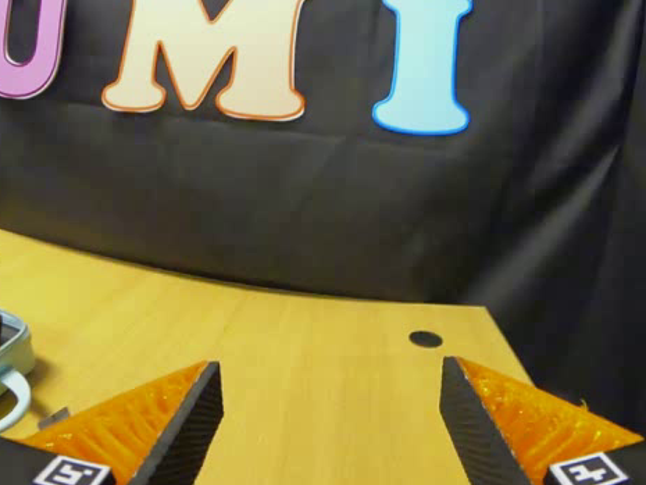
Depth ordering question: the point at (510, 327) in front of the point at (74, 161) relative to the camera? Answer yes or no.
Answer: no
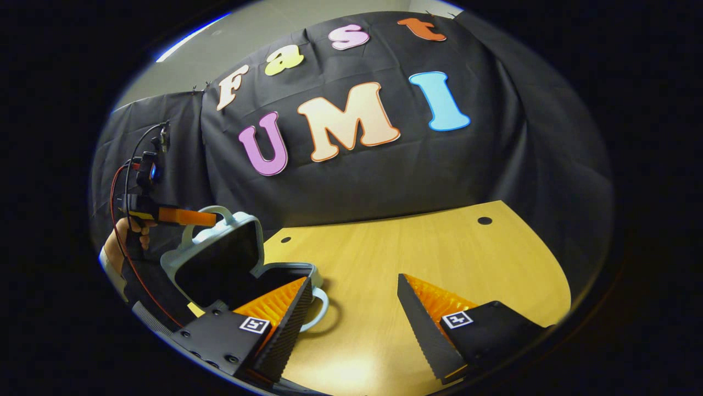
Depth ordering question: the point at (410, 189) in front of the point at (389, 307) relative to the camera? Answer yes or no.
Answer: no
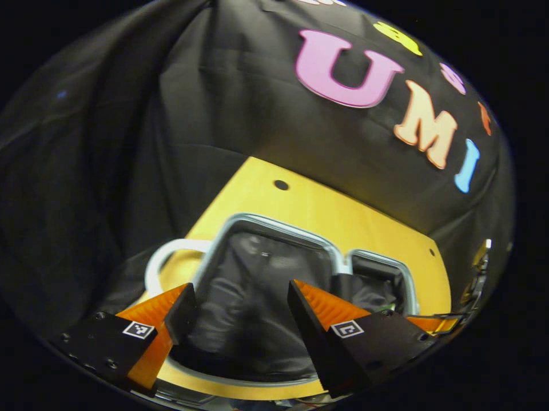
Depth ordering question: the point at (189, 134) in front of the point at (200, 73) relative to the camera? Answer yes or no.
Answer: no
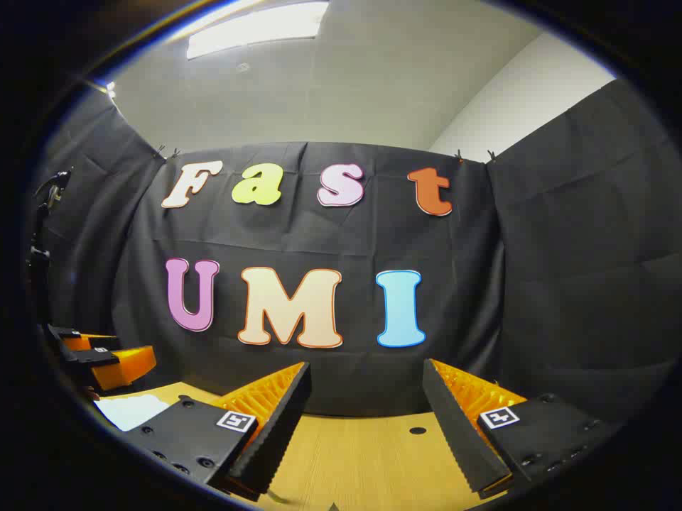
Depth ordering question: the point at (300, 293) in front of the point at (452, 211) relative to the camera? Answer yes or no.
Answer: yes
